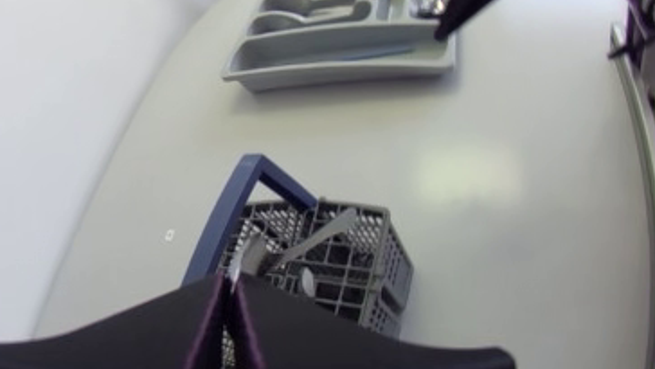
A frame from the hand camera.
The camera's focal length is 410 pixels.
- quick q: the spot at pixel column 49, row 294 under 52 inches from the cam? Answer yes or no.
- yes
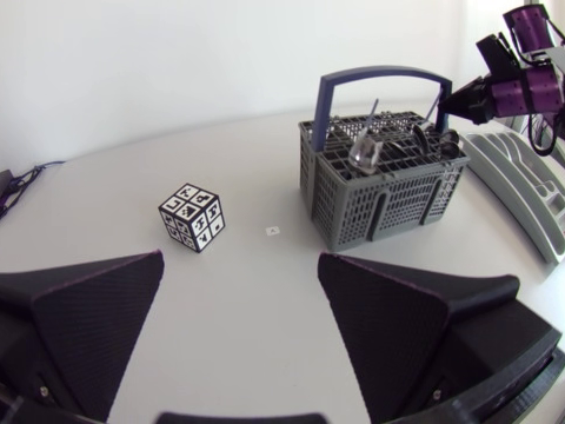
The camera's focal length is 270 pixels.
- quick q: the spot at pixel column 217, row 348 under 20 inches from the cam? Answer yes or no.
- yes
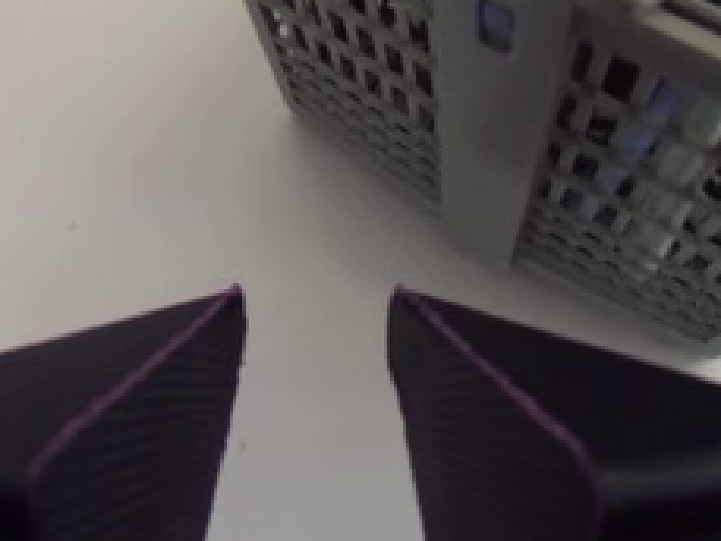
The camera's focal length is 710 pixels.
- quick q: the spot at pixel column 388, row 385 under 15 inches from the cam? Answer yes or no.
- yes
